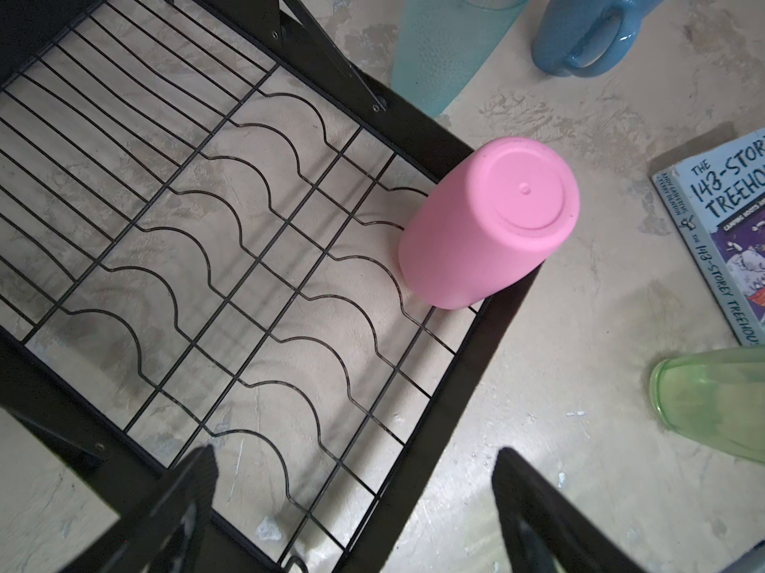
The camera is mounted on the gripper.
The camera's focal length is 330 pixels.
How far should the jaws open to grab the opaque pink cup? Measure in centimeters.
6.5 cm.
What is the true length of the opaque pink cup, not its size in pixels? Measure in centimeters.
11.9 cm.
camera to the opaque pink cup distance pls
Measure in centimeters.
15.7 cm.
